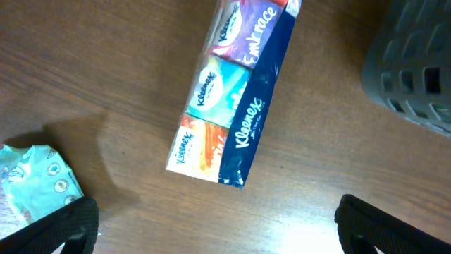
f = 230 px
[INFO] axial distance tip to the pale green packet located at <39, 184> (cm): 9
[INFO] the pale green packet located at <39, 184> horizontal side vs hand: left
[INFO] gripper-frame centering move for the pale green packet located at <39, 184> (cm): left by 17, down by 7
